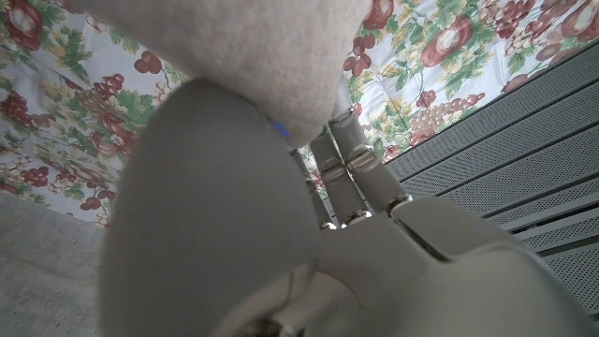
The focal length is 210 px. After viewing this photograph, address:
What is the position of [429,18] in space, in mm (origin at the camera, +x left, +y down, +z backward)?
(-231, -265, -371)

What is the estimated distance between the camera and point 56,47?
17.04 inches

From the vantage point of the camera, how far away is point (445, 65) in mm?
417

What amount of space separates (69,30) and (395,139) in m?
0.730

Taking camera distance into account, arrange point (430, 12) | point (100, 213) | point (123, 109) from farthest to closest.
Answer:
point (100, 213), point (123, 109), point (430, 12)

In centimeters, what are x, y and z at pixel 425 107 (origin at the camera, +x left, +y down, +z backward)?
(-28.3, -14.9, -46.7)

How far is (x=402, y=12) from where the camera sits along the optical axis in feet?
1.213

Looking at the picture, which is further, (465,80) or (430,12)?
(465,80)

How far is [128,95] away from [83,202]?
0.437 meters

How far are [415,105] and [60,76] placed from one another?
805 mm

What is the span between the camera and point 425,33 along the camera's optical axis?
1.262ft

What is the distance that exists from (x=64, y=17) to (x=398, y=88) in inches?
26.79

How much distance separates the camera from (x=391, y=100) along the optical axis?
0.460 metres

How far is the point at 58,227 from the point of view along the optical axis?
2.186 ft

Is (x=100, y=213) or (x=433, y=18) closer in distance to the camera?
(x=433, y=18)

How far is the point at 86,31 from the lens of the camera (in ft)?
1.360

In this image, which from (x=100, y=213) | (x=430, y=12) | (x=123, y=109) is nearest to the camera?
(x=430, y=12)

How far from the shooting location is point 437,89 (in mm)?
446

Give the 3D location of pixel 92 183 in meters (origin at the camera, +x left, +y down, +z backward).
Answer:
(0.671, 0.015, -0.666)

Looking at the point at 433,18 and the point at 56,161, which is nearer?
the point at 433,18

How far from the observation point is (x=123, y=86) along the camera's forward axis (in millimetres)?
478

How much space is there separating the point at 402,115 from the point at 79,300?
1087mm

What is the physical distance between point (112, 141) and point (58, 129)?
13.2cm
